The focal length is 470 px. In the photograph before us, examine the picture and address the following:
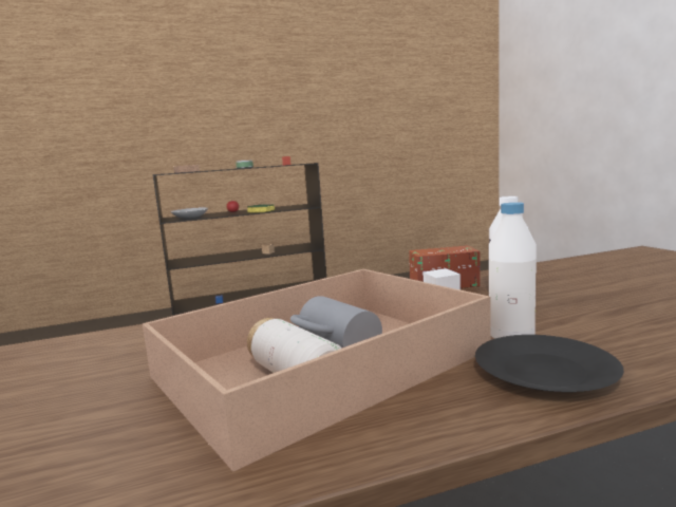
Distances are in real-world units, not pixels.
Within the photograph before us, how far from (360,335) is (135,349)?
366 millimetres

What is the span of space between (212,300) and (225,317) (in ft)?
5.809

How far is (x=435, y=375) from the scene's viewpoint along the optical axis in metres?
0.573

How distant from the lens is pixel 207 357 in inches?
26.01

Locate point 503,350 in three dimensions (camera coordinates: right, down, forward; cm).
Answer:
(21.4, 12.6, 60.9)

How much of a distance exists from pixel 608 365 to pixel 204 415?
1.481ft

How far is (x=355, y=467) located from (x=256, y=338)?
232mm

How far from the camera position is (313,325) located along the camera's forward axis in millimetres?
598

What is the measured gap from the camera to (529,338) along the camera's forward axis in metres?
0.630

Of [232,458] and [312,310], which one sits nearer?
[232,458]

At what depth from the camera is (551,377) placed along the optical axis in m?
0.542

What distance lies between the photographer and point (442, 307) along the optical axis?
68.8cm

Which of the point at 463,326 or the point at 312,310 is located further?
the point at 312,310

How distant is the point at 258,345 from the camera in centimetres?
58.4

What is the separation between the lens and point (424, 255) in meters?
0.921

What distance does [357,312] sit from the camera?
23.93 inches

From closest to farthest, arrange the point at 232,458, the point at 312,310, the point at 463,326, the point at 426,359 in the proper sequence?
the point at 232,458, the point at 426,359, the point at 463,326, the point at 312,310

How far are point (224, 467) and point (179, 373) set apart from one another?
0.125 m

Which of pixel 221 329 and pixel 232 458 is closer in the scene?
pixel 232 458

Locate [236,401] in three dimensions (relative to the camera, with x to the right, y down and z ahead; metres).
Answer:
(-0.090, 0.131, 0.409)

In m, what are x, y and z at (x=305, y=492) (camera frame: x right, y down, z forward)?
(-0.027, 0.198, 0.383)

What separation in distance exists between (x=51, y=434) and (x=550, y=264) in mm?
996

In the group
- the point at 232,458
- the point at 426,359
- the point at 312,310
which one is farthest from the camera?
the point at 312,310
